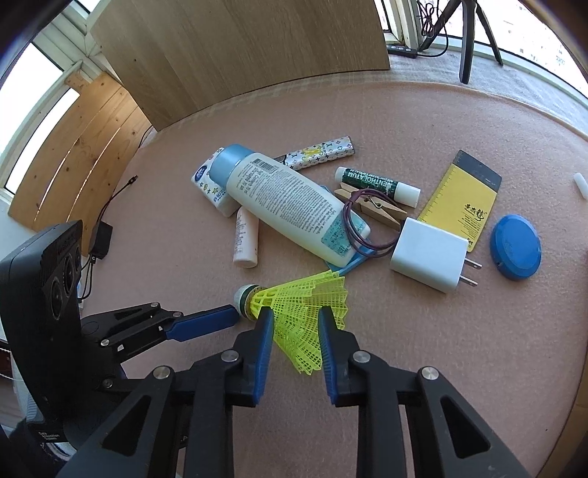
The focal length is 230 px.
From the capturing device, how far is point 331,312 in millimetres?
112

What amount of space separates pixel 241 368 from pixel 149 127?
686 mm

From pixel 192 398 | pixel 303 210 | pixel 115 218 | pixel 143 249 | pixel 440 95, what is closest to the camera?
pixel 192 398

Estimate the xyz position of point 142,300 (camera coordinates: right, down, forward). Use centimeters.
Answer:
(-19.2, 5.6, 23.7)

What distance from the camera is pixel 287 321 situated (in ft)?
0.447

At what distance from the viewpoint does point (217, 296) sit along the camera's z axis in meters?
0.194

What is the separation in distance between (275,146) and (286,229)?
5.06 inches

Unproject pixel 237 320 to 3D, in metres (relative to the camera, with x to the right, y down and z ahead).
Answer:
(-0.046, 0.052, 0.175)

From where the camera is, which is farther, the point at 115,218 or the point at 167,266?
the point at 115,218

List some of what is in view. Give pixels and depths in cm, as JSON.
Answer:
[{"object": "shuttlecock", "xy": [298, 309], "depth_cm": 13.6}]

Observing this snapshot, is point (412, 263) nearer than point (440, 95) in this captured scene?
Yes

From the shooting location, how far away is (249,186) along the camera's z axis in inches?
6.58

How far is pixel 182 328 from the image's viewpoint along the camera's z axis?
0.135 metres

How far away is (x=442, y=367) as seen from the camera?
0.112m

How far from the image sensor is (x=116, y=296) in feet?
0.883

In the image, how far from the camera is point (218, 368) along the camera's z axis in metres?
0.070

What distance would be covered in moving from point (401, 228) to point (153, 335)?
186mm

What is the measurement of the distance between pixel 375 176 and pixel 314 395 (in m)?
0.168
